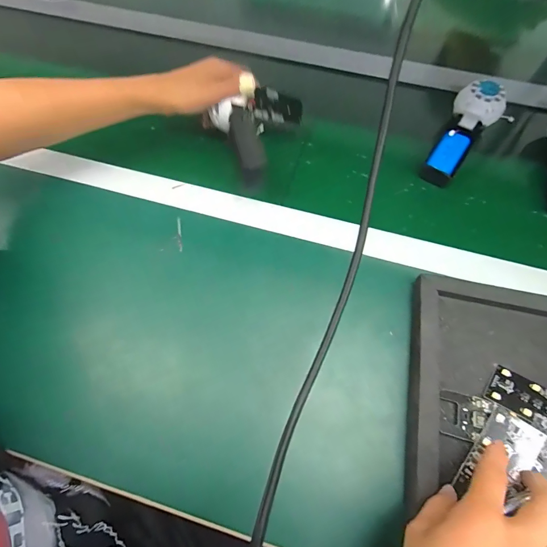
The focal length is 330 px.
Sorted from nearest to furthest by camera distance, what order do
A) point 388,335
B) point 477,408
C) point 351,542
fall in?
point 351,542 → point 477,408 → point 388,335

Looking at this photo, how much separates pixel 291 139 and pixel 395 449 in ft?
1.30

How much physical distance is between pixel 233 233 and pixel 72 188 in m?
0.22

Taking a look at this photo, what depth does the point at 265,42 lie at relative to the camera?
55.9 centimetres

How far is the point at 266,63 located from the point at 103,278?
0.44 metres

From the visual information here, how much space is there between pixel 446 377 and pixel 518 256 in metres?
0.19

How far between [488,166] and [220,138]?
0.38 metres

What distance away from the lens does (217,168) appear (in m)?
0.52

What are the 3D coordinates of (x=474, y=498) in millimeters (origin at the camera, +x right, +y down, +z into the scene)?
(138, 155, 226)

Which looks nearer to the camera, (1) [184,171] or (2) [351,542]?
(2) [351,542]

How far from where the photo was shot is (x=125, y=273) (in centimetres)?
40.5

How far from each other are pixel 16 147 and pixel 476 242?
55.8cm

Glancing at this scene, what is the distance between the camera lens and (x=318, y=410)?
324mm

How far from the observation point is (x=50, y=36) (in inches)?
25.22

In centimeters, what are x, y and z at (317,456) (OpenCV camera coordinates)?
(4.1, 17.0, 30.5)

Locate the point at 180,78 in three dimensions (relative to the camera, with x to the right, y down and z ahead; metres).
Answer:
(-0.115, -0.243, 0.408)

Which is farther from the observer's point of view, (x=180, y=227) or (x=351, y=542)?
(x=180, y=227)

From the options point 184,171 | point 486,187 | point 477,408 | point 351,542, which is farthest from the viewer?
point 184,171

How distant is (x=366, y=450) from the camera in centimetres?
30.5

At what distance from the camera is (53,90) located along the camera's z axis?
0.35m

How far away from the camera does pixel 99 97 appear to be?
0.37 m

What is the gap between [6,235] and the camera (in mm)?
390

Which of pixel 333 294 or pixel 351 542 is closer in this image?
pixel 351 542
